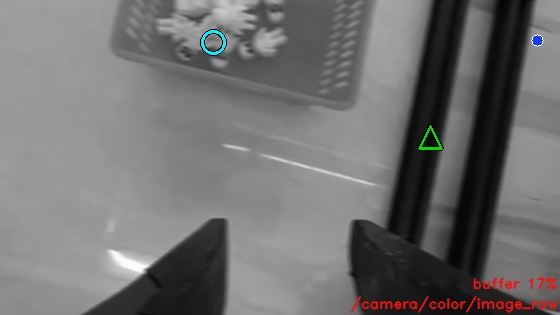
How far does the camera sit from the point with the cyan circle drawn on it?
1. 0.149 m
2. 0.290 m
2
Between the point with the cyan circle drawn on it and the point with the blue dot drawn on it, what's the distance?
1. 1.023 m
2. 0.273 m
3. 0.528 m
2
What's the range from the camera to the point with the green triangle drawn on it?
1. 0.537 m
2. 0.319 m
2
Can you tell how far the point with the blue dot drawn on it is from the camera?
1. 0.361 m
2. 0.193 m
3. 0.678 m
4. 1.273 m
1
